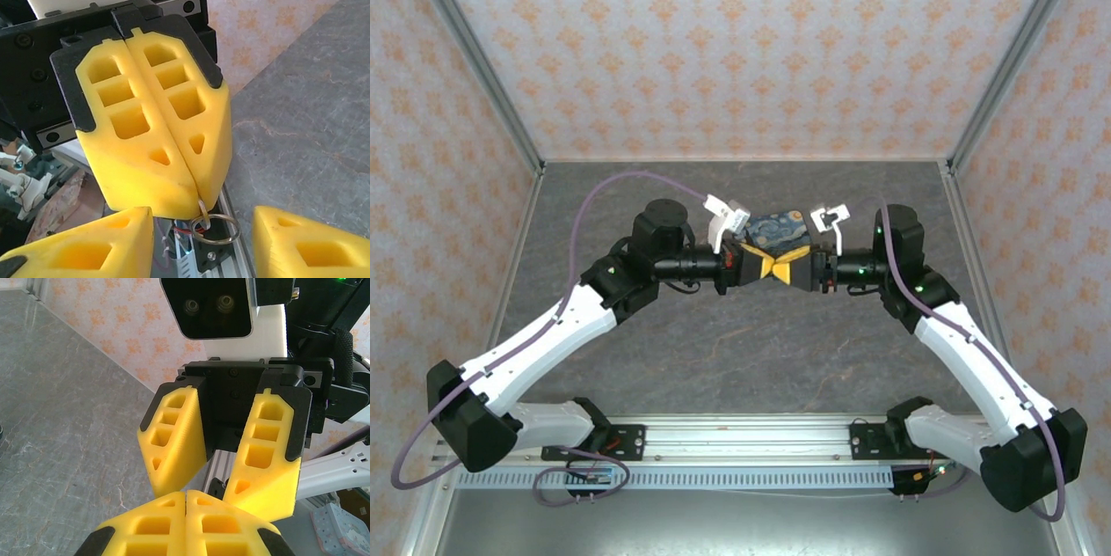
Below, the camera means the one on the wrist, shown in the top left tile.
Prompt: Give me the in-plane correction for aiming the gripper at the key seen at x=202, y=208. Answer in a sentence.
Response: You'd go 0.0cm to the left and 0.5cm up.

